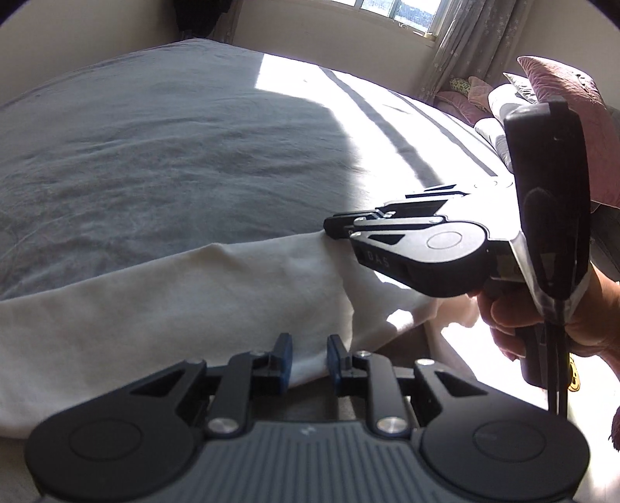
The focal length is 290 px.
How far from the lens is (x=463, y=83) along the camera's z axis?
1.485 metres

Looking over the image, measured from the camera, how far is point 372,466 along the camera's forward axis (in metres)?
0.046

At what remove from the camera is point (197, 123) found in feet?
1.071

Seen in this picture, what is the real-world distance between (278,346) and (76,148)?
0.325 meters

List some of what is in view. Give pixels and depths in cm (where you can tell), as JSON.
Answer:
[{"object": "white garment", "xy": [186, 302], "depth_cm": 15.7}, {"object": "grey bed", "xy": [154, 147], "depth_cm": 26.2}, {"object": "window", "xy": [395, 12]}]

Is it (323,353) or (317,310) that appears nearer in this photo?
(323,353)

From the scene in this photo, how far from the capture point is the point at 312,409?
0.138 meters

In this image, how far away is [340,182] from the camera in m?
0.307

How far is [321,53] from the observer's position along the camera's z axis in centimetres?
179.8

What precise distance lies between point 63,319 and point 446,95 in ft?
7.577

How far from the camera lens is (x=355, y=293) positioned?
0.632 feet

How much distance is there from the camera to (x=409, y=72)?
5.905 ft

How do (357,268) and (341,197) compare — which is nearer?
(357,268)

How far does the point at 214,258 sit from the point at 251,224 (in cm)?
5.0

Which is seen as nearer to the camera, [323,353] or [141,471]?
[141,471]

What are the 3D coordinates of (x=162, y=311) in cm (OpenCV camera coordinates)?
(-8.2, 2.2, 14.8)

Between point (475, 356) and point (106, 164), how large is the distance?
1.223 feet

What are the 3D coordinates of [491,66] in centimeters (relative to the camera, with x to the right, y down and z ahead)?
(144.6, -162.5, 148.4)
